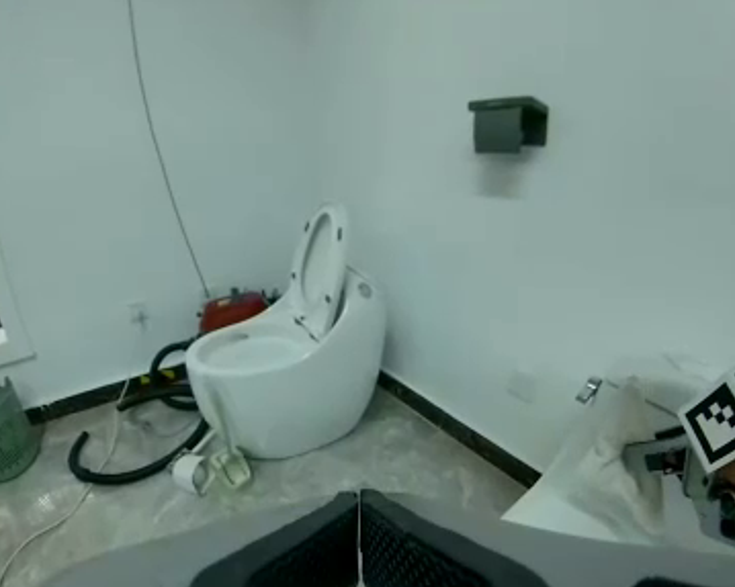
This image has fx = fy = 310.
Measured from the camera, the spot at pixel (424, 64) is 91.0 cm away.
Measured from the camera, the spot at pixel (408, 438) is 108.2 cm away.
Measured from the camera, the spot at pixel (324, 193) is 147.0 cm away.
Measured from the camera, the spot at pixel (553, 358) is 77.6 cm away.
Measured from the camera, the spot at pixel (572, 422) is 74.0 cm away.
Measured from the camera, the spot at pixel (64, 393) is 100.8 cm away.
